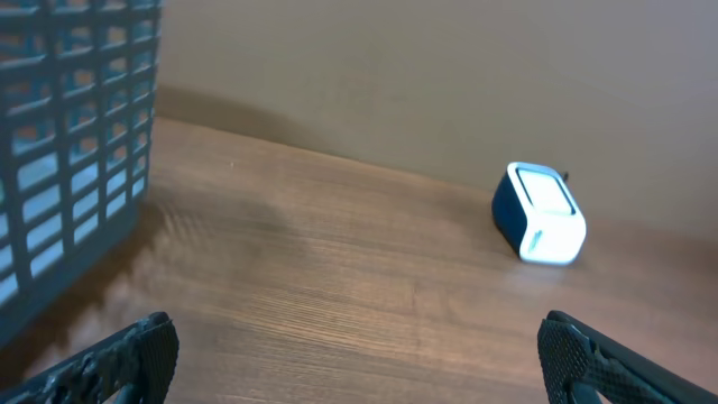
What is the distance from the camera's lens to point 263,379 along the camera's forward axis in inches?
10.13

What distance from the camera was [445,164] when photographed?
0.63 meters

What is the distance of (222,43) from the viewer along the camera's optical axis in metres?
0.55

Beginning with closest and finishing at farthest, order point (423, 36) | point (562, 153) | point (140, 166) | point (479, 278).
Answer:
1. point (140, 166)
2. point (479, 278)
3. point (423, 36)
4. point (562, 153)

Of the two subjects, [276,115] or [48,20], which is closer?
[48,20]

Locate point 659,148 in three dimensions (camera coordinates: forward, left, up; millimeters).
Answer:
(588, -488, 89)

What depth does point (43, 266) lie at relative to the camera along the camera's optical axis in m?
0.24

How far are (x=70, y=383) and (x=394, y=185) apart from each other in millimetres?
528

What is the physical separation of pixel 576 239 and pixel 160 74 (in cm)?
66.0

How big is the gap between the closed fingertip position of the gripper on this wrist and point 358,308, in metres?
0.25

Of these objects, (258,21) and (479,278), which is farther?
(258,21)

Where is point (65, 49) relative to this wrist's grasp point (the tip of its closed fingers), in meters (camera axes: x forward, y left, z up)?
(0.106, 0.163, 0.119)

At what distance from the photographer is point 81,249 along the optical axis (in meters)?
0.28

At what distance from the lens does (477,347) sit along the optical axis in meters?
0.33

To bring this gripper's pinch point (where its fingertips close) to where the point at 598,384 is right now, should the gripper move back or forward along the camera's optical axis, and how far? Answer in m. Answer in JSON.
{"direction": "back", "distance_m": 0.022}

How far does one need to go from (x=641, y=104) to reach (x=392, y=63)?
1.277 feet

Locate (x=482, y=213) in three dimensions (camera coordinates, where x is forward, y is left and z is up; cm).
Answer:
(56.0, -18.9, -1.6)

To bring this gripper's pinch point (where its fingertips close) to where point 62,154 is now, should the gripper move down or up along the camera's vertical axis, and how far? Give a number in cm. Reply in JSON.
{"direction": "up", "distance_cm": 6.4}

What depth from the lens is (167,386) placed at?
92 mm

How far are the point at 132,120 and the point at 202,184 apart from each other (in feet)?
0.56

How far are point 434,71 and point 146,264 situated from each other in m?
0.46

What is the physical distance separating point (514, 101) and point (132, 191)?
526 millimetres

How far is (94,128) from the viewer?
245 millimetres

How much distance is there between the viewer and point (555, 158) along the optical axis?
610mm

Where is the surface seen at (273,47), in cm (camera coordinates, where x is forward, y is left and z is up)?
(54.8, 13.1, 23.5)

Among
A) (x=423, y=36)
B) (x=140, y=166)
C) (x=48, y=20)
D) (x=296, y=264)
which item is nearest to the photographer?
(x=48, y=20)

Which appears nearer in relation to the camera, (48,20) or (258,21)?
(48,20)
